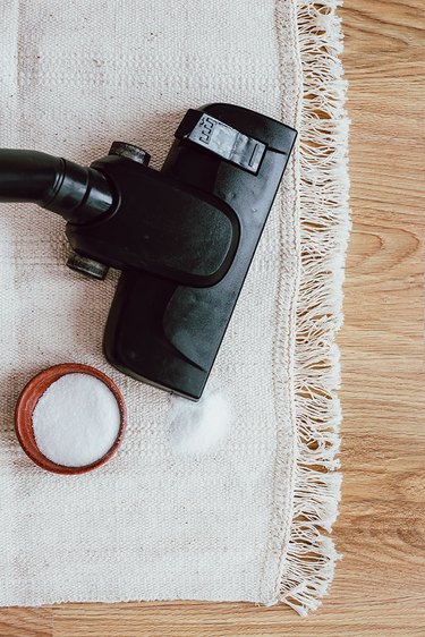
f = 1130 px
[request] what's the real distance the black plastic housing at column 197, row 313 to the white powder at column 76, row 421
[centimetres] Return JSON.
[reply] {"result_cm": 15.0}
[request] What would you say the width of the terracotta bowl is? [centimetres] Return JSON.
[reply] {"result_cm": 10.2}
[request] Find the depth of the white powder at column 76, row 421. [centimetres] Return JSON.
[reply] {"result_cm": 104.3}
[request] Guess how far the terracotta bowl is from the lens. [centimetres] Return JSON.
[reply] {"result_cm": 103.9}
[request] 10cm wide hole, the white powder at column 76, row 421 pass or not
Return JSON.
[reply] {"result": true}
